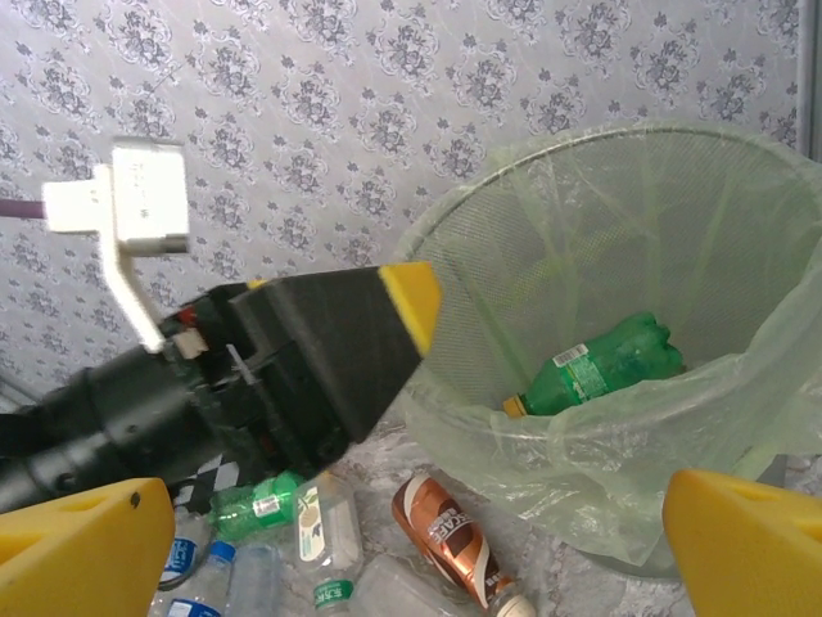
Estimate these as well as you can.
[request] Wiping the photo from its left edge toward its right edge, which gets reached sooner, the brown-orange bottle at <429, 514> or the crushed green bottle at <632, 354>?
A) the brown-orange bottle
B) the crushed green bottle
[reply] A
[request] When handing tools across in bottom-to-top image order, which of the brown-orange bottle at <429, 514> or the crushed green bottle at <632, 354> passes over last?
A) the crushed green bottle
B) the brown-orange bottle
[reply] A
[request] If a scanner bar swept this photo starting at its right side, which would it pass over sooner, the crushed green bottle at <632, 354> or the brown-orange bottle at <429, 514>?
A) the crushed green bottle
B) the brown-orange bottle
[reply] A
